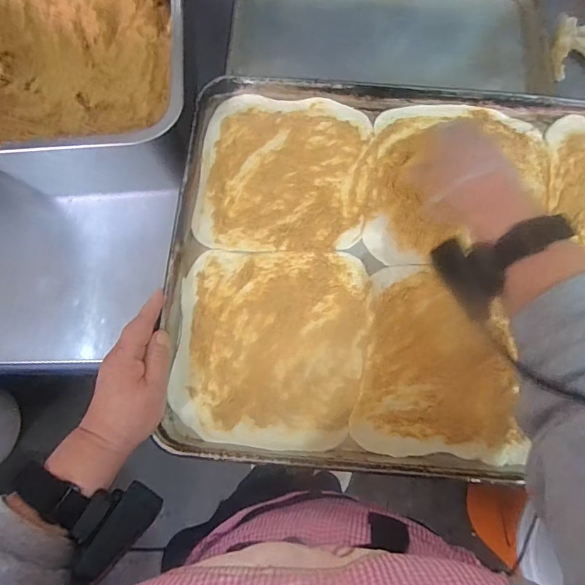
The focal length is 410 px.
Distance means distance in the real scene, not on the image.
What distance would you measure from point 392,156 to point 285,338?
9.35 inches

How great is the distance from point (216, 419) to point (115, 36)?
0.459 m

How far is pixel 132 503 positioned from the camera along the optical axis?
1.106 feet

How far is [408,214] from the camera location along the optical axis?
1.448 feet

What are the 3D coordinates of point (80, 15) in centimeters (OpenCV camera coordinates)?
(-24.9, -32.8, 48.2)

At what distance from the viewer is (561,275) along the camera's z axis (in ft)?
0.942

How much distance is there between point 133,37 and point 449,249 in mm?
445

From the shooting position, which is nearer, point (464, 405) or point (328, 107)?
point (464, 405)

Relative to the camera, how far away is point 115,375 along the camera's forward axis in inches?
14.00

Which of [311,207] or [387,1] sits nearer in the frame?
[311,207]

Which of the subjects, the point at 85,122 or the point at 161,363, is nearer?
the point at 161,363

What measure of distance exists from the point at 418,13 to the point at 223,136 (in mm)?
329

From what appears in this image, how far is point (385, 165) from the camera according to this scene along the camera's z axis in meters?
0.457

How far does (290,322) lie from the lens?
0.420 m

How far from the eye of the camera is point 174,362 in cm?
41.9

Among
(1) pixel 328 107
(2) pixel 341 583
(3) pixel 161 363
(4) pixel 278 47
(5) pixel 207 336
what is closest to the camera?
(2) pixel 341 583

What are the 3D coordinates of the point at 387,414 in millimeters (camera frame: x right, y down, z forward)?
(93, 118, 401)

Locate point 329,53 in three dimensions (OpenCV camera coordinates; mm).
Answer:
(51, -320, 536)

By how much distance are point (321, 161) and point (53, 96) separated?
33.9 centimetres

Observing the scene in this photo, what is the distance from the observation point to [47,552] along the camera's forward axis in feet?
1.010

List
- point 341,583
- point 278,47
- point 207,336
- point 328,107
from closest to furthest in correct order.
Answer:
point 341,583
point 207,336
point 328,107
point 278,47

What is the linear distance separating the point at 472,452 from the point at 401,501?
3.069 feet

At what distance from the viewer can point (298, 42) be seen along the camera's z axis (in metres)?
0.533
